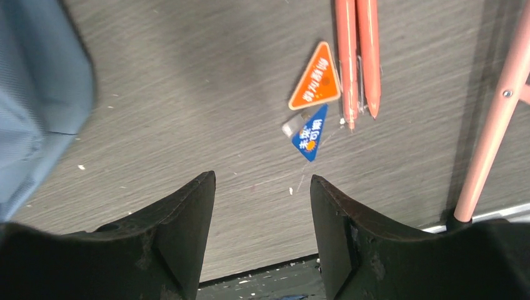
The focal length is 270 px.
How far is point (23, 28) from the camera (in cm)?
14.2
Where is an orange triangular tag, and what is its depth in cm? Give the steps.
Position in the image: (317, 90)
Opposite edges: (304, 73), (340, 91)
Span in the image = √((340 − 304)² + (91 − 73)²) = 40 px
Real span ≈ 2.8 cm
Distance from the camera = focal length × real span / span in the image = 270 × 2.8 / 40 = 18.9 cm
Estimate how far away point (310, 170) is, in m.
0.240
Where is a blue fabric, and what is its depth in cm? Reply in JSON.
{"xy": [47, 80], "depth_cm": 16.1}
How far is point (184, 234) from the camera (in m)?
0.095
